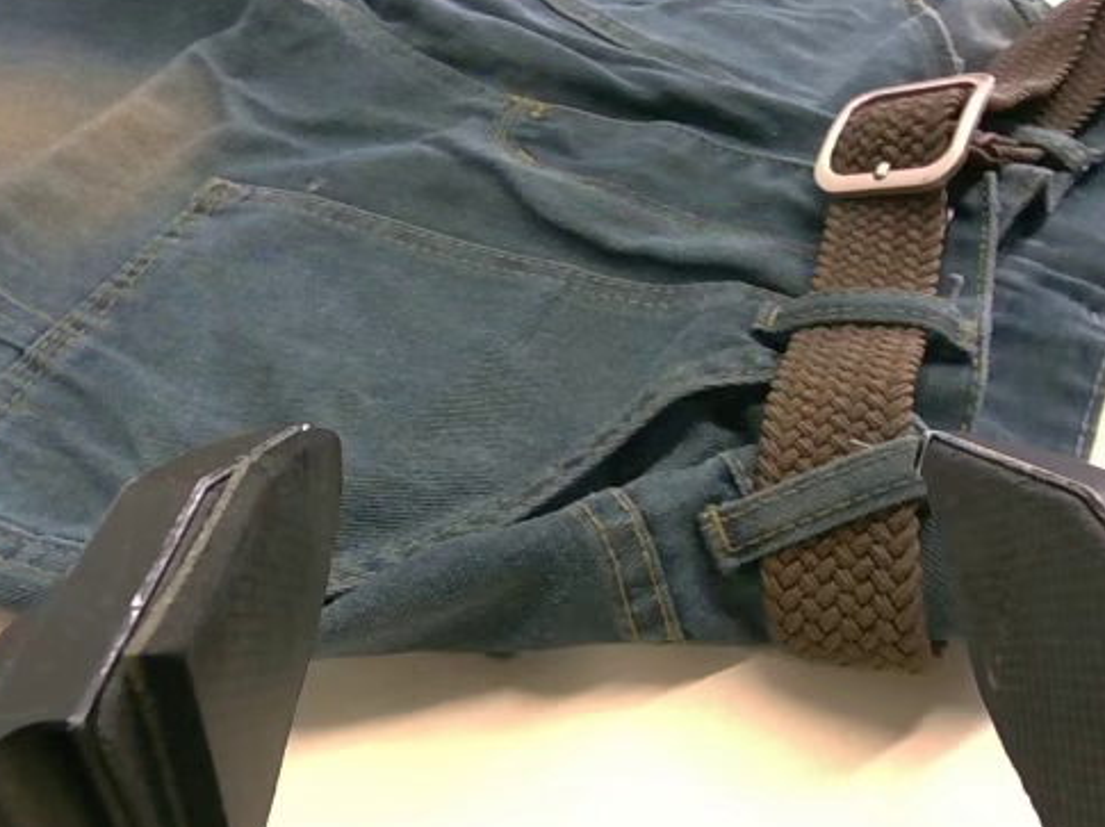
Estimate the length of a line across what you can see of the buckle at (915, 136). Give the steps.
Real size ≈ 4.6 cm
Edge pixels: (822, 153), (976, 126)
Apparent size = √((976 - 822)² + (153 - 126)²) = 156 px
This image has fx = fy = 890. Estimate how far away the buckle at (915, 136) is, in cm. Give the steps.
Depth = focal length · real size / apparent size = 890 · 4.6 / 156 = 26.2 cm
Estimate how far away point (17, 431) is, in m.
0.254
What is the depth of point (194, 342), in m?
0.275
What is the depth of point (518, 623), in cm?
18.6
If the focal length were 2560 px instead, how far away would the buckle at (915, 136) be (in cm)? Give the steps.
Depth = focal length · real size / apparent size = 2560 · 4.6 / 156 = 75.5 cm
